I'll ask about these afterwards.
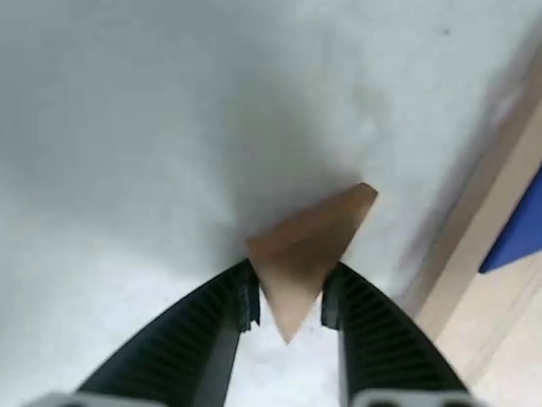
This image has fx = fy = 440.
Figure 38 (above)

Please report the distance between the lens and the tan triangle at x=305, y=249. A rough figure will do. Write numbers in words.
Twelve centimetres
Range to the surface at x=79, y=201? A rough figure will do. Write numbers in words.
Eleven centimetres
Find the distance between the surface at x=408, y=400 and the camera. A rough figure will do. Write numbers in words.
Eight centimetres
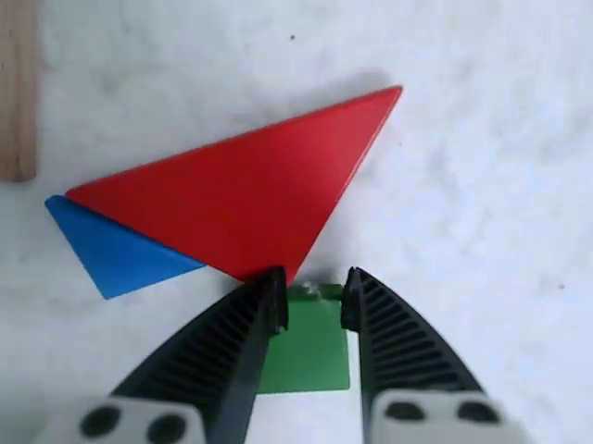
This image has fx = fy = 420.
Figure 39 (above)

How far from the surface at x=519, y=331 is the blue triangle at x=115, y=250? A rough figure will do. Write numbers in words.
Thirteen centimetres
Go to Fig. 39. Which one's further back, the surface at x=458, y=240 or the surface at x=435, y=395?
The surface at x=458, y=240
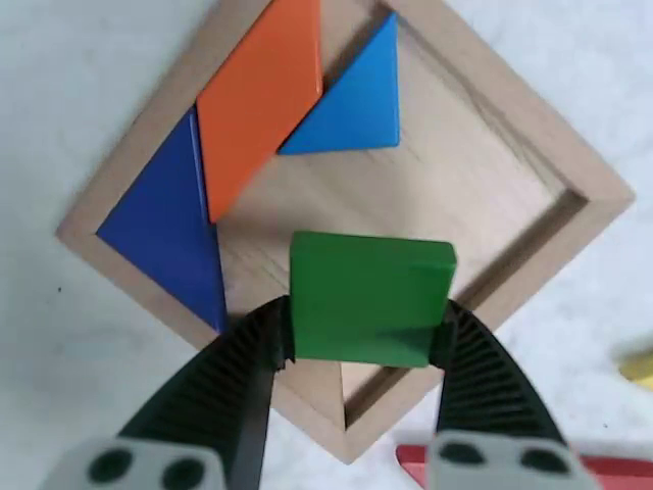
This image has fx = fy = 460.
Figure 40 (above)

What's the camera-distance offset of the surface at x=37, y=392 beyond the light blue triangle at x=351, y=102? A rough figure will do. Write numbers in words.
Three centimetres
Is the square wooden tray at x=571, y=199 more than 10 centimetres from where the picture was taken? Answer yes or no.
Yes
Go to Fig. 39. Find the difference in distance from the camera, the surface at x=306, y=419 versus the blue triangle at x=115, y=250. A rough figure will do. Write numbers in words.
Three centimetres
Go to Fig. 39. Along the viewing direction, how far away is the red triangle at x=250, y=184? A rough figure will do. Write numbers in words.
Twelve centimetres
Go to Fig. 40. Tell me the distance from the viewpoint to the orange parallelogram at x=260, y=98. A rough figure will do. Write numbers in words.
Thirteen centimetres
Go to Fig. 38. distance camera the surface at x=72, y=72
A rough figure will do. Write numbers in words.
Ten centimetres
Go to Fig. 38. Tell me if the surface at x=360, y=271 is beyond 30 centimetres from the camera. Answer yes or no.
No
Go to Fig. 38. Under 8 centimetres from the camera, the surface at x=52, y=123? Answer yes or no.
No
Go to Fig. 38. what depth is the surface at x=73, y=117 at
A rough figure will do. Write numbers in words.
Ten centimetres
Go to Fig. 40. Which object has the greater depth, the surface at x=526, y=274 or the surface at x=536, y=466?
The surface at x=526, y=274
